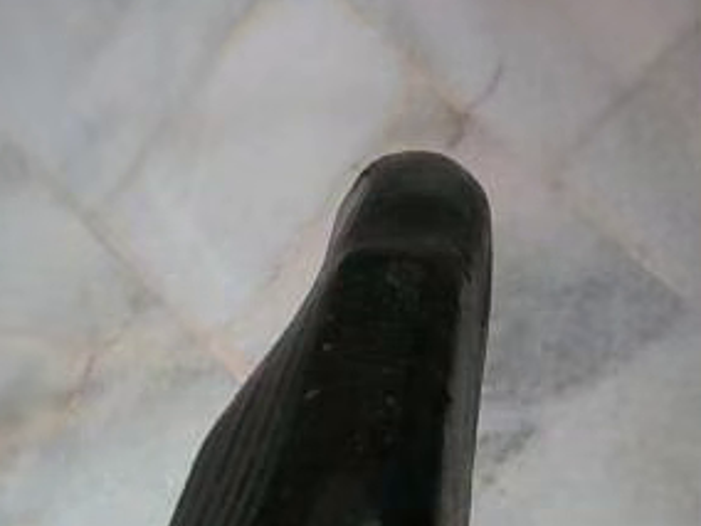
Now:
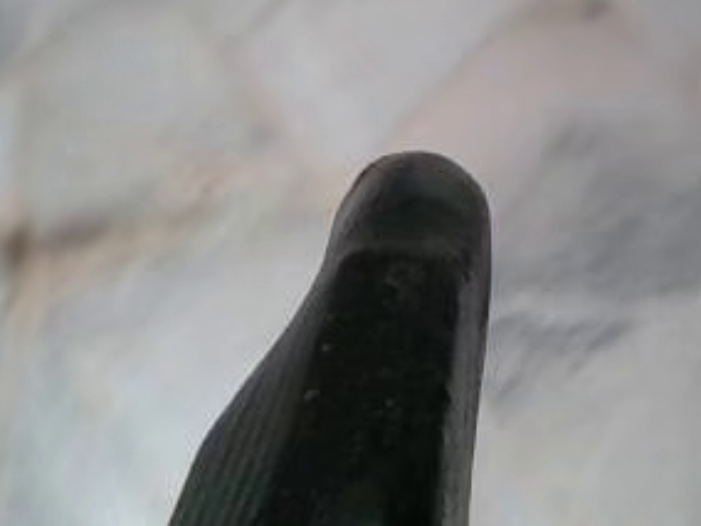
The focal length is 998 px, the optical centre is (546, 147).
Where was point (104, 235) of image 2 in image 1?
out of view
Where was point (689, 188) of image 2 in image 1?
[568, 285]
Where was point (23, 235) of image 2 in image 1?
out of view
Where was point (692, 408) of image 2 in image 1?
[603, 503]
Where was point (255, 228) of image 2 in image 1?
[145, 395]
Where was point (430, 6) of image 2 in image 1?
[291, 144]
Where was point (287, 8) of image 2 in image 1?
[149, 168]
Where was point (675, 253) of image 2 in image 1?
[563, 351]
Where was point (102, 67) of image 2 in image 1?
out of view
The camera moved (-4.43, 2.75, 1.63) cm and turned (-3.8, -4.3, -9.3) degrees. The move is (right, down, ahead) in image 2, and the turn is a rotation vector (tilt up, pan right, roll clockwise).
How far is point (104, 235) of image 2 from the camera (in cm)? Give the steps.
In image 1: out of view, so can't triangulate
Depth by eye ≈ 78.2 cm
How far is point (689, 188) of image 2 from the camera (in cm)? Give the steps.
In image 1: (568, 285)
Lens distortion: small
Without the rotation = (568, 285) rotated by (3.8, 4.3, 9.3) degrees = (625, 226)
Disparity in x = 625 - 689 = -64 px
Pixels from centre = 625 - 546 = 79 px
Depth = (focal length * move right - pixels from centre * move ahead) / disparity = (998 * (-4.43) - 79 * 1.63) / (-64) = (-4421.14 - 128.77) / (-64) = -4549.91 / (-64) = 71.1 cm
